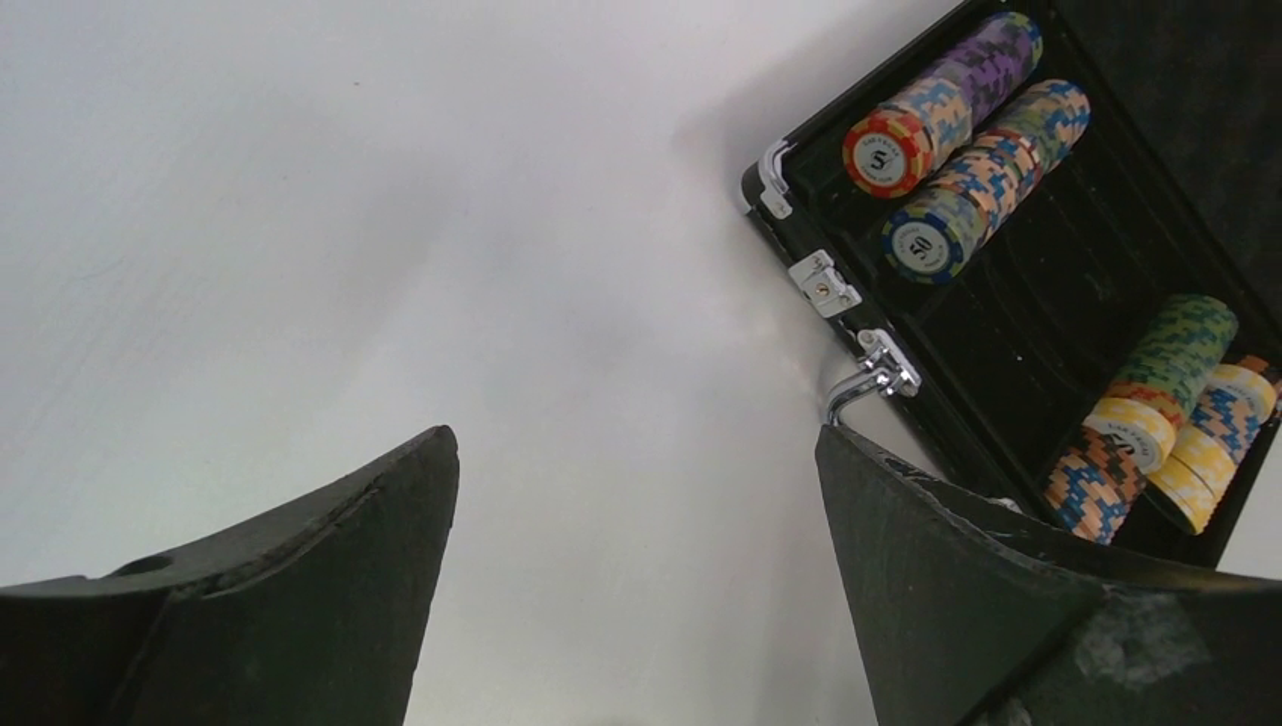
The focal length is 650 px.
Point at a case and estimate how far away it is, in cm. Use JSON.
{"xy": [995, 348], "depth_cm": 33.0}
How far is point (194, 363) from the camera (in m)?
0.211
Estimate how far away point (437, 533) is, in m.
0.134
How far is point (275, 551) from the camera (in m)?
0.080
